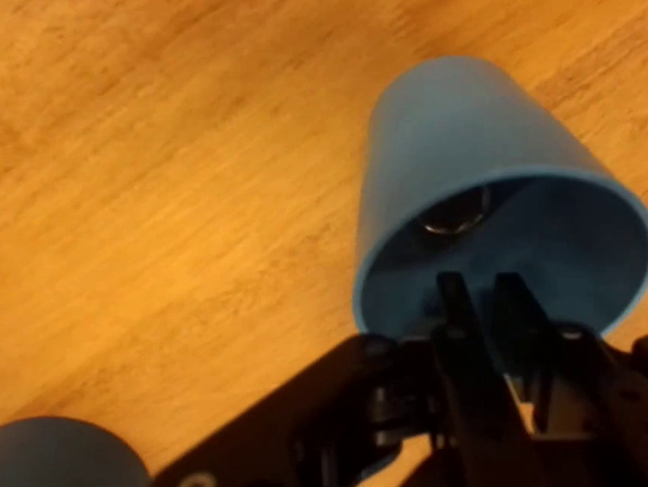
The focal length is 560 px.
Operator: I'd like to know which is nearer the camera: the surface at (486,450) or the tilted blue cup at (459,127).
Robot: the surface at (486,450)
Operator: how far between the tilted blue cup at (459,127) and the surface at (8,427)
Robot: 8.2 inches
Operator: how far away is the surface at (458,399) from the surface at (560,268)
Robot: 3.4 inches
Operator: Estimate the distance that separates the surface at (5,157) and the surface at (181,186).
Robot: 2.3 inches
